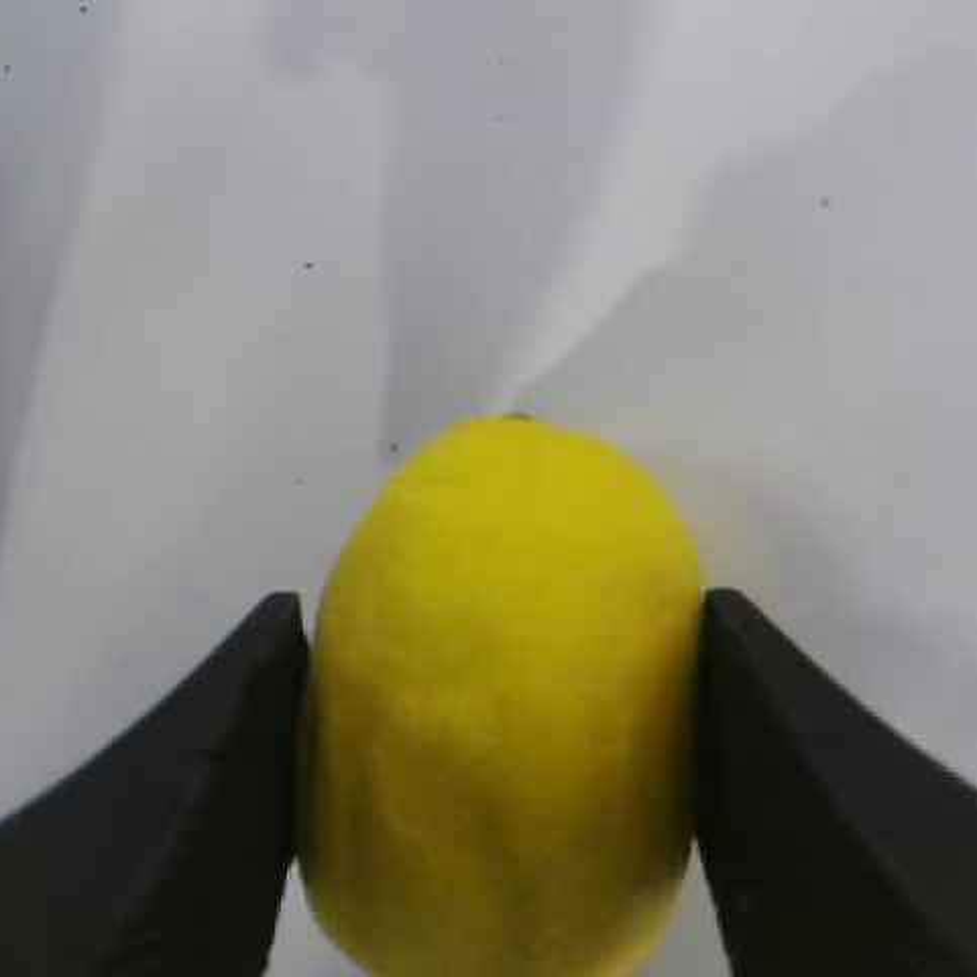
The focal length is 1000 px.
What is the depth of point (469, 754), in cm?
9.6
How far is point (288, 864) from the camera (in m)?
0.107
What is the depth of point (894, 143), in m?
0.119
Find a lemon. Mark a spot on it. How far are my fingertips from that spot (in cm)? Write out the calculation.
Where the fingertips would meet: at (497, 660), depth: about 12.1 cm
Lemon: at (497, 695), depth: about 9.7 cm
Forward = object depth - fingertip depth = 9.7 - 12.1 = -2.4 cm
Right of the fingertips: about 0.0 cm
Down from the fingertips: about -0.2 cm
Total distance = sqrt(forward^2 + right^2 + down^2) = sqrt((-2.4)^2 + 0.0^2 + (-0.2)^2) = 2.4 cm
